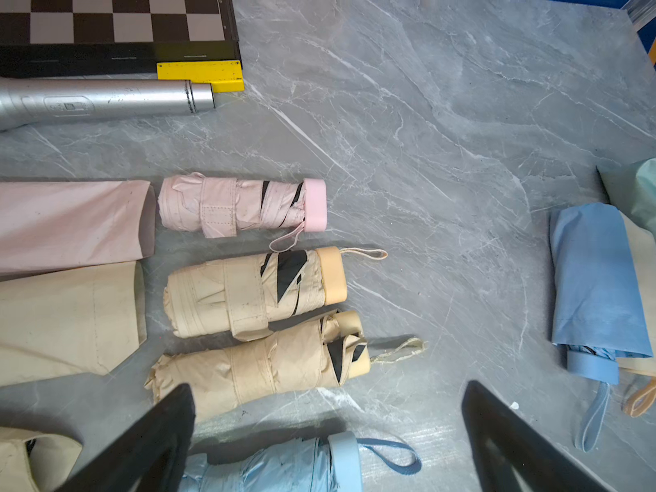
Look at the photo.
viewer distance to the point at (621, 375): 0.33 m
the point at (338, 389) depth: 0.27 m
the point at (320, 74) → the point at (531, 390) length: 0.44 m
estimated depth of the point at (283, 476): 0.21 m
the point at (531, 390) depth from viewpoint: 0.31 m
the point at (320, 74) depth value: 0.36 m
